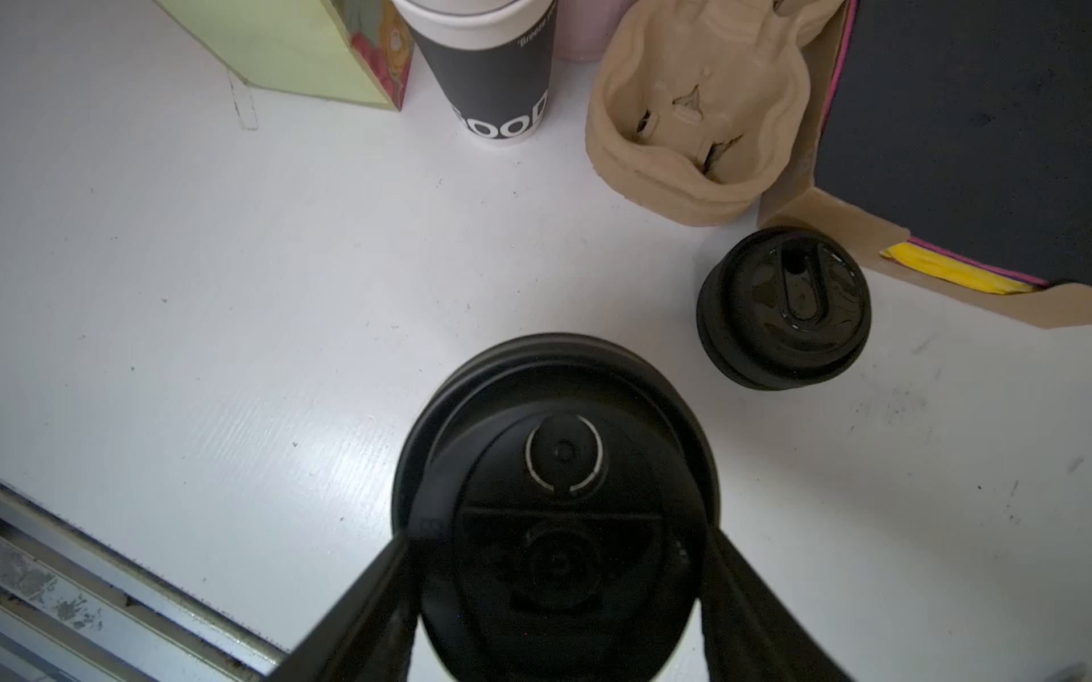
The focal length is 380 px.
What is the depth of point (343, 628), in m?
0.07
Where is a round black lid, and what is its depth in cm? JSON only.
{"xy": [554, 472], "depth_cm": 8.6}
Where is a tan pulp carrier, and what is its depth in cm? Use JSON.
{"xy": [698, 117], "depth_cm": 23.7}
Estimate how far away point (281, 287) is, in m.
0.25
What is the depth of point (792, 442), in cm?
25.0
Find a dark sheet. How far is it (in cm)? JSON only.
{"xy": [956, 130], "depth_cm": 22.2}
